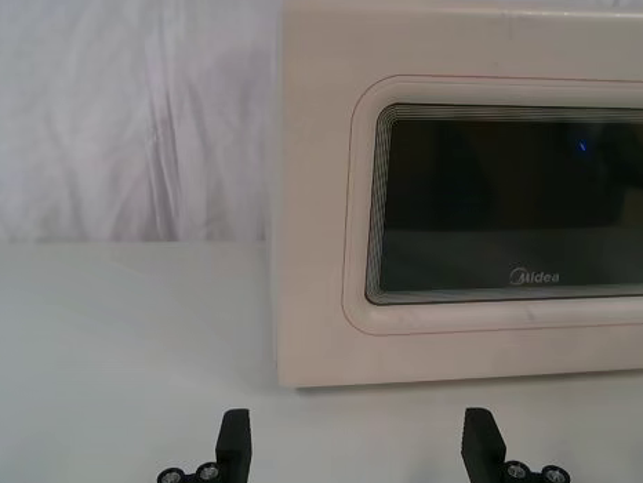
Query: Is it the case that pixel (211, 55) lies farther from the camera than pixel (378, 42)? Answer yes or no.
Result: Yes.
Query: Less than 19 in from the camera: is that where pixel (156, 119) is? Answer yes or no.
Result: No.
Query: Pixel (378, 42) from pixel (613, 232), distance?
Result: About 8.1 in.
Query: If you stretched a string from pixel (639, 116) straight to pixel (77, 141), how long would it be?
Result: About 22.6 in.
Query: Of pixel (493, 51) and pixel (613, 232), which one is farther from the camera?
Result: Pixel (613, 232).
Query: Could you figure out which of pixel (639, 116) and pixel (77, 141) is farther away?
Result: Pixel (77, 141).
